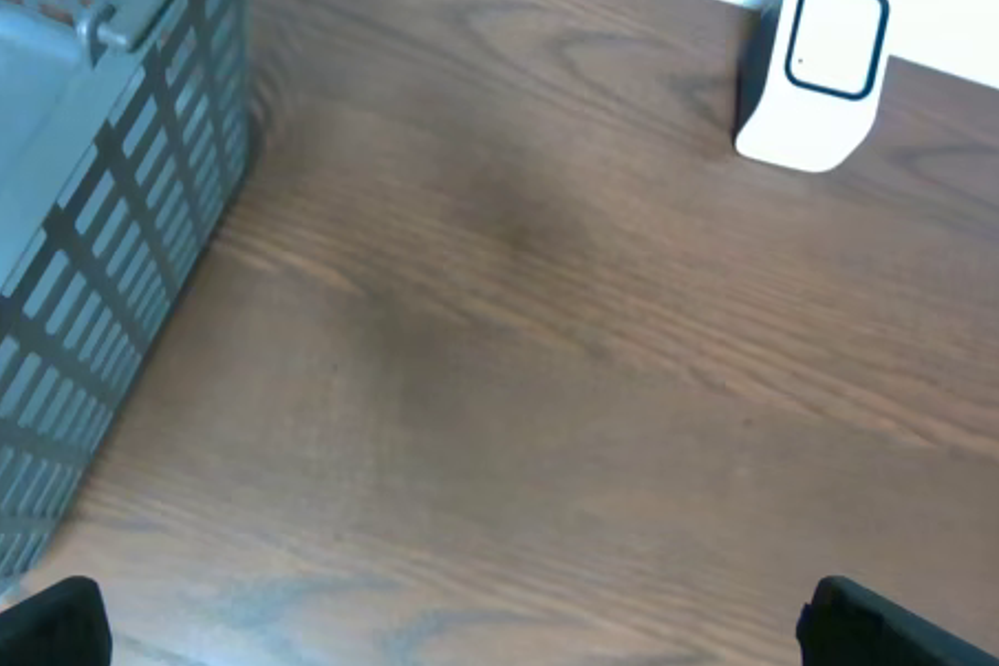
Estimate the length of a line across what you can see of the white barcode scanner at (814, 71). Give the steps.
Real size ~ 10.4 cm
Opposite edges: (744, 57), (880, 86)
Size in pixels = sqrt((880 - 744)**2 + (86 - 57)**2) = 139 px
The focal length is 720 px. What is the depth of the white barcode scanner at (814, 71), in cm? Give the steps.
Depth = focal length * real size / size in pixels = 720 * 10.4 / 139 = 53.9 cm
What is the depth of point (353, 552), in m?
0.463
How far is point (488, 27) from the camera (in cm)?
58.3
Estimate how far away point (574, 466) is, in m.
0.498
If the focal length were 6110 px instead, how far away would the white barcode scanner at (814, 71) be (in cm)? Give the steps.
Depth = focal length * real size / size in pixels = 6110 * 10.4 / 139 = 457.2 cm
